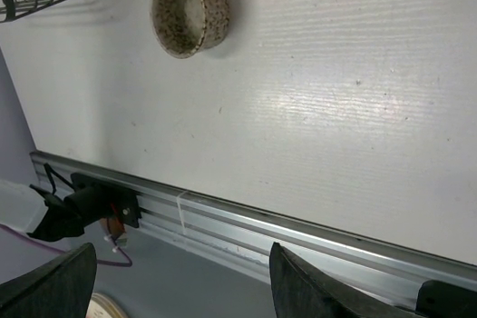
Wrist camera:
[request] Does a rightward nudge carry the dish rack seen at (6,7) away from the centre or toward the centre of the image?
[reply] Toward the centre
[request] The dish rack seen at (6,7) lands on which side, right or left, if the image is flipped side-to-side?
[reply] Right
